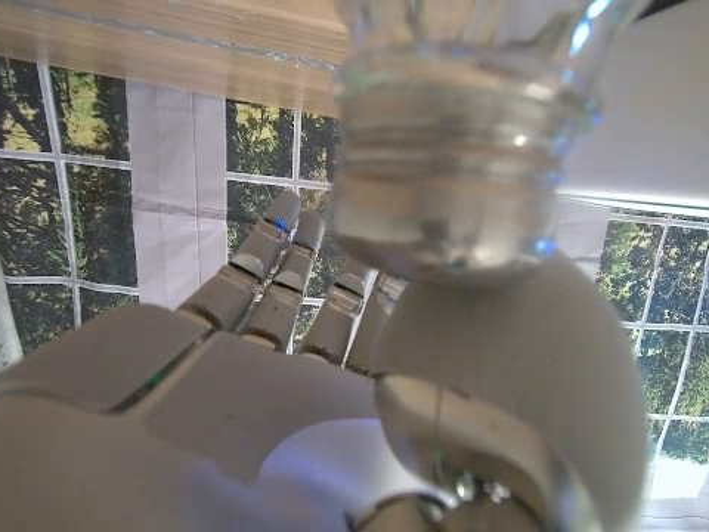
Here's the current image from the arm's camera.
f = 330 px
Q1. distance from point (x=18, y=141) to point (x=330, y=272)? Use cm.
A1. 52.5

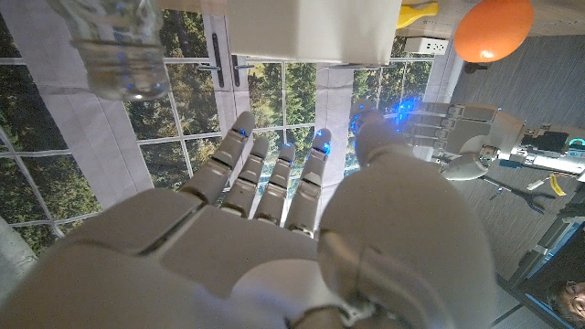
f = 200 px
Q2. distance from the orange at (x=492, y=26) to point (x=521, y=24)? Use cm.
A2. 2.8

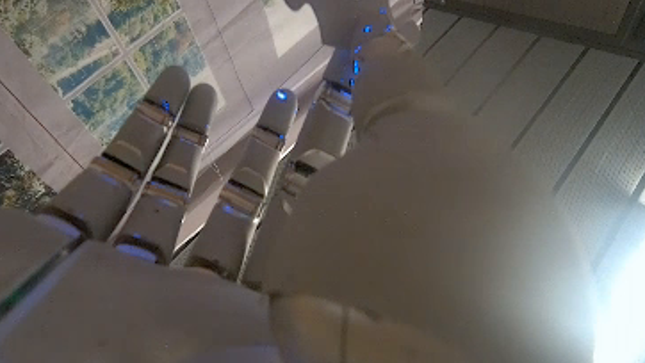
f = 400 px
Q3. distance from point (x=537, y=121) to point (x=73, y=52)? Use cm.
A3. 180.8

